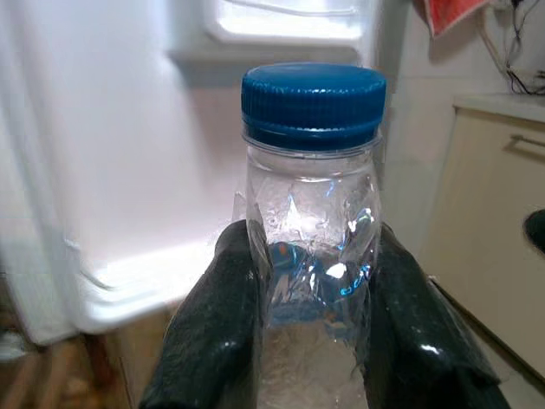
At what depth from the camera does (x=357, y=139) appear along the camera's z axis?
6.4 cm

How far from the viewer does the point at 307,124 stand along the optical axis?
0.061m

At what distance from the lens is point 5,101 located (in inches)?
10.48

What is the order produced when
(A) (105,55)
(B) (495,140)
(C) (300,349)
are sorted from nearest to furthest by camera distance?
(C) (300,349) → (A) (105,55) → (B) (495,140)

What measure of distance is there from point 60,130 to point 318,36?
256 millimetres

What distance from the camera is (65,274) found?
12.01 inches

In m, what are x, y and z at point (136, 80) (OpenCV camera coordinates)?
(-0.121, -0.111, 0.314)

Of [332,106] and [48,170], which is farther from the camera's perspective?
[48,170]

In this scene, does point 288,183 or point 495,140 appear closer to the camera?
point 288,183

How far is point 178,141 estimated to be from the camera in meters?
0.357

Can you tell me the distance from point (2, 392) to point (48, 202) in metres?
0.200

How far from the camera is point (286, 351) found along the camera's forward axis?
8.2 centimetres

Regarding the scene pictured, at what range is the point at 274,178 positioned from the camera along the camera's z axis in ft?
0.236

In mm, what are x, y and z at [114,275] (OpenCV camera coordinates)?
(-150, 68, 336)

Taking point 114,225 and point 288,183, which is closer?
point 288,183

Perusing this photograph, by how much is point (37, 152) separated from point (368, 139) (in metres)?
0.305

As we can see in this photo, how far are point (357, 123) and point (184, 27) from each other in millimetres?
293

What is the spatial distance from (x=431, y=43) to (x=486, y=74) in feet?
0.714

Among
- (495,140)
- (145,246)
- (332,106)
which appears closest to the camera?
(332,106)

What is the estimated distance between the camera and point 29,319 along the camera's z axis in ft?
1.057

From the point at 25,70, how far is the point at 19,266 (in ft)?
0.519

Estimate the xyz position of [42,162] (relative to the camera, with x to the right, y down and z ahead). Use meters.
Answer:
(-0.189, -0.034, 0.290)

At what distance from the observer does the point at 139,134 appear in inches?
13.20
